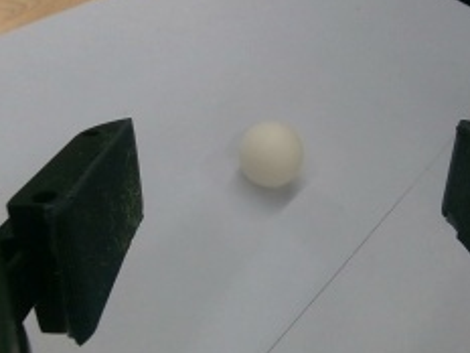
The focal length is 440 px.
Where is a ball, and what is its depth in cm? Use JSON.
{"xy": [272, 155], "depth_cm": 25.6}
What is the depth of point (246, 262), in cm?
24.7
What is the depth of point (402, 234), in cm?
27.7
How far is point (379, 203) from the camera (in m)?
0.288
